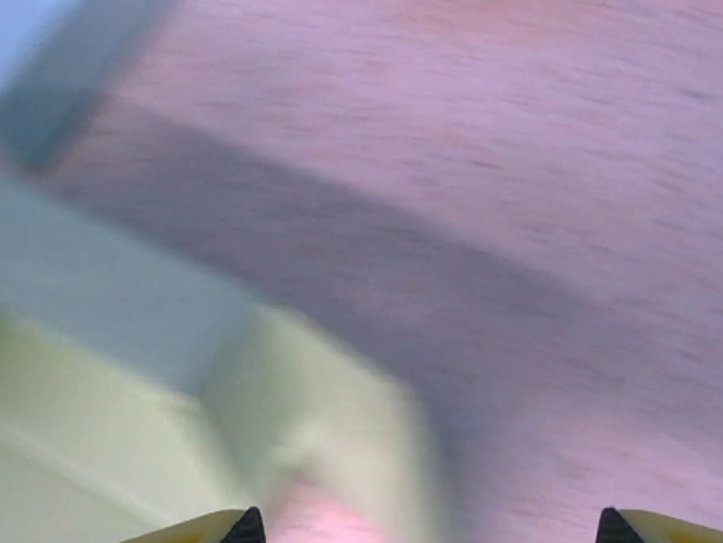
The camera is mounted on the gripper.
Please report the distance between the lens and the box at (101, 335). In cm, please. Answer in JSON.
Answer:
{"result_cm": 15.2}
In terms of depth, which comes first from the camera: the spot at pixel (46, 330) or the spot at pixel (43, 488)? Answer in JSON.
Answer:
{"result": "spot at pixel (46, 330)"}
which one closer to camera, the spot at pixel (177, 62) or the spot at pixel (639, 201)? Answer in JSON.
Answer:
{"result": "spot at pixel (639, 201)"}
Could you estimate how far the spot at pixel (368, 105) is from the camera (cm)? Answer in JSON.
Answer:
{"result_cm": 28.6}
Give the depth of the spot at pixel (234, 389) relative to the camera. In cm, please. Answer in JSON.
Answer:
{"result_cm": 15.9}
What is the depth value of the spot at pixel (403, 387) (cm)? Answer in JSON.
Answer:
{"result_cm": 24.2}
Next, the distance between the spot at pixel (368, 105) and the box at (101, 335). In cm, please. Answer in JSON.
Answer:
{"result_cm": 17.3}
